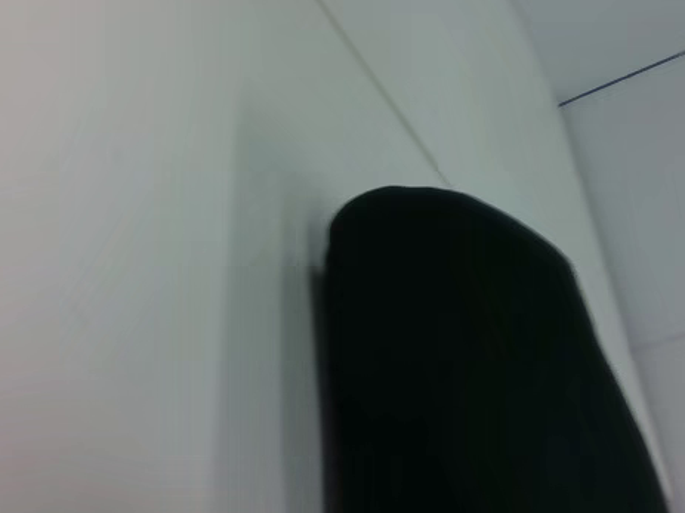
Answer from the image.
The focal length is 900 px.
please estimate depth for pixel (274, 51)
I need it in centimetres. Looks like 31.4 centimetres.
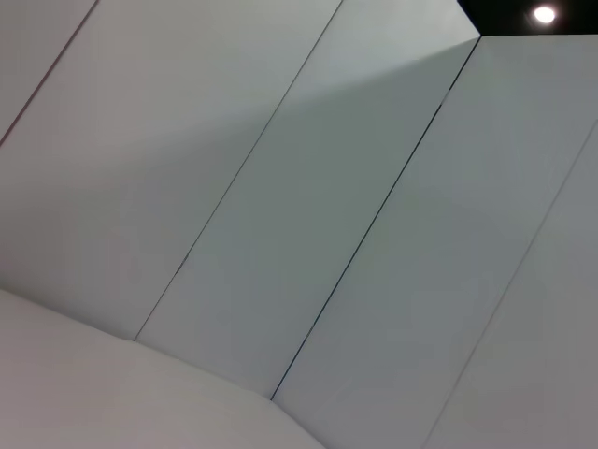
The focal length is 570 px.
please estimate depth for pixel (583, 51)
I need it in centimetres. Looks like 117.8 centimetres.
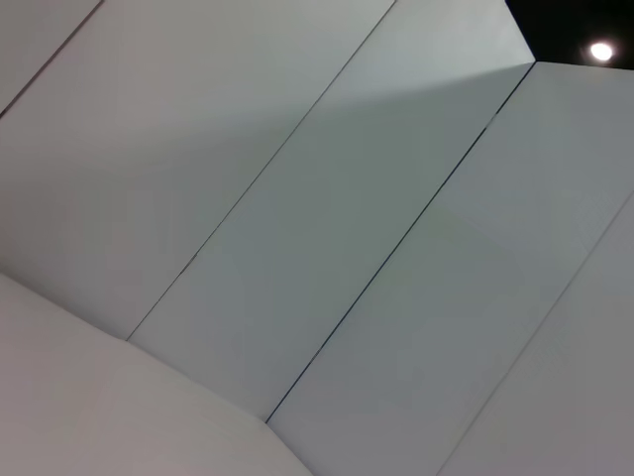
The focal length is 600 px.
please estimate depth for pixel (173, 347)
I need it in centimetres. Looks like 108.7 centimetres.
